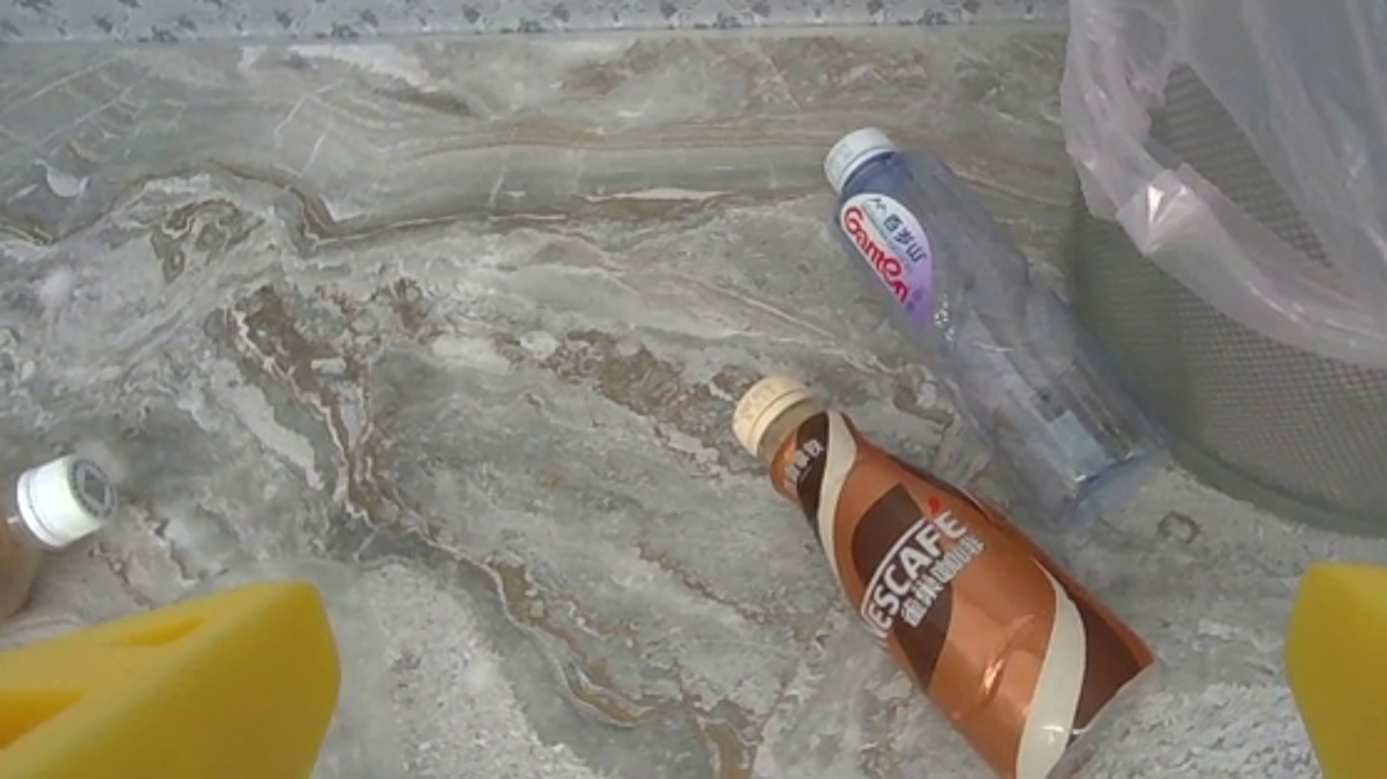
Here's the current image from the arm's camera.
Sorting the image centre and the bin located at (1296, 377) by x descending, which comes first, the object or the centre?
the object
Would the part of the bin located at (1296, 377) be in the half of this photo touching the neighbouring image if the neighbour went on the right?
yes
